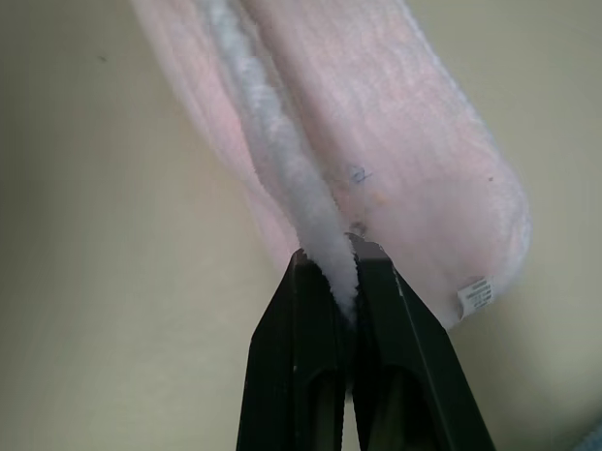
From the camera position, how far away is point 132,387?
0.146 metres

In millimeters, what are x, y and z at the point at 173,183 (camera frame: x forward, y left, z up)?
(176, 59, 19)

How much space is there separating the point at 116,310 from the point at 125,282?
0.039ft

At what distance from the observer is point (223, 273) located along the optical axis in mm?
167

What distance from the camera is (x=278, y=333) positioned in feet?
0.207

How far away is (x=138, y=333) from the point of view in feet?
0.504

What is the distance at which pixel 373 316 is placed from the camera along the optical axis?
62 mm

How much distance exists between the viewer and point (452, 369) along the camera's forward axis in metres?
0.060

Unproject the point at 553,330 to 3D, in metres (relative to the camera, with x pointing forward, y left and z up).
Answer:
(0.182, -0.121, -0.051)

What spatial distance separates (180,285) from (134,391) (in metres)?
0.044

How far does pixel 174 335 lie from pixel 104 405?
0.035m

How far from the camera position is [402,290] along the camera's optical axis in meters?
0.067

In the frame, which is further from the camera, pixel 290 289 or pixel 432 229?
pixel 432 229

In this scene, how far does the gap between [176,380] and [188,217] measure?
0.069 m

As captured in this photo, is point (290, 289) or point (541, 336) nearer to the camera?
point (290, 289)

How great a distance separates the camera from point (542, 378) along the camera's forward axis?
17.3cm

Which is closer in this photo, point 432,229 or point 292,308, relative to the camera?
point 292,308

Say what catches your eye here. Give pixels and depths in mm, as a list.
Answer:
- label [475,295]: 176 mm
